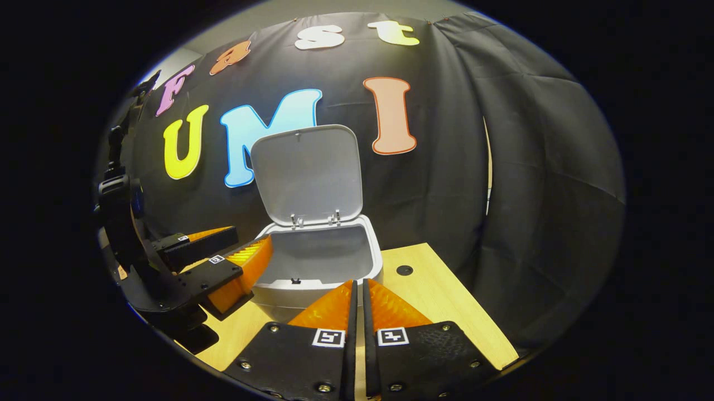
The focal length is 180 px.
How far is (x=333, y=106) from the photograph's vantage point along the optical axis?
1.359ft

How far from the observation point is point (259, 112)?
1.291 feet

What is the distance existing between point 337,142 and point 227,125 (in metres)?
0.435

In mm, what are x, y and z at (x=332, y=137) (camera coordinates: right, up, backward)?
(-31, 136, -249)

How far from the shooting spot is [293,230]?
0.329 metres

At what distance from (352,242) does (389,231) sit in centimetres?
33.3

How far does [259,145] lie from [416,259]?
0.623 m

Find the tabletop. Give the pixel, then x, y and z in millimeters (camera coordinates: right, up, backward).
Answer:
(440, 301), at (242, -260, -416)

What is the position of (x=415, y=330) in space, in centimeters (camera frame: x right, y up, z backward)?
(2.8, -5.7, -6.4)

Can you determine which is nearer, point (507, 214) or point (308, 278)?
point (308, 278)

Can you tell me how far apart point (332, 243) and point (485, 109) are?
2.296 feet

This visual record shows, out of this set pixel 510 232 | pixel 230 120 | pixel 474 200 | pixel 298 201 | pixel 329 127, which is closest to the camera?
pixel 329 127

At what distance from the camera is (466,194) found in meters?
0.600

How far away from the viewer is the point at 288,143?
0.248m

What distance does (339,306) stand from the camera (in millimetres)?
101

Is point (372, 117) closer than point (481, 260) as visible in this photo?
Yes

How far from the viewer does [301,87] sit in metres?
0.378

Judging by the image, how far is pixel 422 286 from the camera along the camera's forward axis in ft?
1.603
